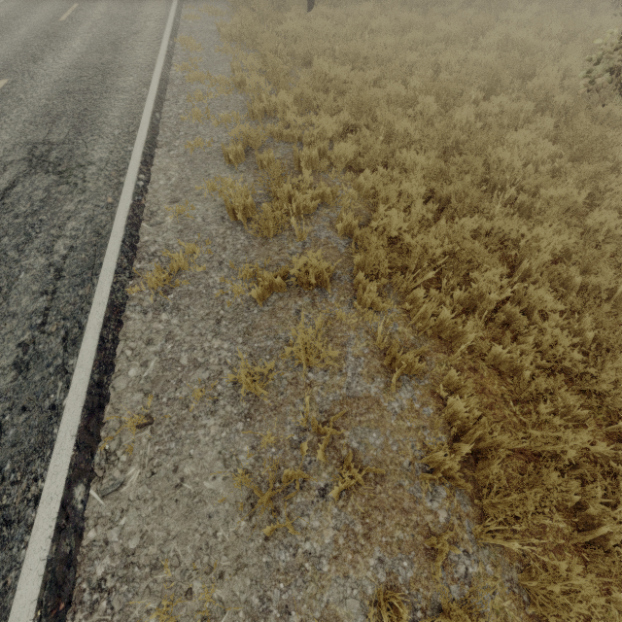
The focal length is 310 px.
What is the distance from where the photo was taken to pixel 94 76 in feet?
25.8

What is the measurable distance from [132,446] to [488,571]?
329 cm

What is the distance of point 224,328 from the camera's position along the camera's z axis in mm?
3816

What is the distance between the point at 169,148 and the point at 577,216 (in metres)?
7.50

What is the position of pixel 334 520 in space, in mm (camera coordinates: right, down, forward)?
(205, 1807, 2684)

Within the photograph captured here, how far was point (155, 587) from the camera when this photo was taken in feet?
8.07

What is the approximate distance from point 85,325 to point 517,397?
198 inches

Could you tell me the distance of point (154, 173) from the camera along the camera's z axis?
5691 mm

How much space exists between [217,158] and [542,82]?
7.09 metres

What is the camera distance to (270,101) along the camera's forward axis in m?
6.68

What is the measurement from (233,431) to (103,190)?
4.65m

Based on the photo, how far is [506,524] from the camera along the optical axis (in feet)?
8.26

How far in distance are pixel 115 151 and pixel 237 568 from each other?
686cm

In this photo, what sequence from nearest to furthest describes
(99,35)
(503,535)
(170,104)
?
(503,535)
(170,104)
(99,35)

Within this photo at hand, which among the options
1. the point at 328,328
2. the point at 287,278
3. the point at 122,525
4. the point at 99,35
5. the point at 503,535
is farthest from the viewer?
the point at 99,35

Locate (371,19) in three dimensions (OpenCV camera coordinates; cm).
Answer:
(192, -921, 984)

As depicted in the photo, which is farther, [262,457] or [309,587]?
[262,457]

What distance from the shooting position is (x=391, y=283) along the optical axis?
14.0 ft

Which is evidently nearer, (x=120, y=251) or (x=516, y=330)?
(x=516, y=330)

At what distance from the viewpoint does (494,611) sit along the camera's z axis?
2365 mm

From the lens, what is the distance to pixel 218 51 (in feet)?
30.7

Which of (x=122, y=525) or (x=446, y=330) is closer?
(x=122, y=525)

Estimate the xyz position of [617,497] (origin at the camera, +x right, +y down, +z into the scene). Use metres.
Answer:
(2.70, 1.64, 2.73)
